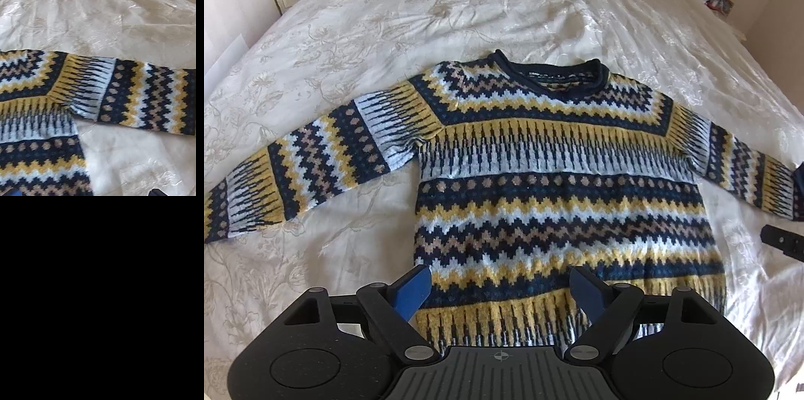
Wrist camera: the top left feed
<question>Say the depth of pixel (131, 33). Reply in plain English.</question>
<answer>Roughly 48.7 cm.</answer>
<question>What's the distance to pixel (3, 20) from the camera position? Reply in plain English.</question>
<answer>Estimated at 51.8 cm.</answer>
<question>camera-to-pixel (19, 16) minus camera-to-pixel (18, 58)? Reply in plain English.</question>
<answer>About 12.4 cm.</answer>
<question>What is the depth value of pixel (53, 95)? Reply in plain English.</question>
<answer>Pixel (53, 95) sits about 37.1 cm away.</answer>
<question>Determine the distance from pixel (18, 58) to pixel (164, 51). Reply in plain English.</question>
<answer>Straight line: 26.4 cm.</answer>
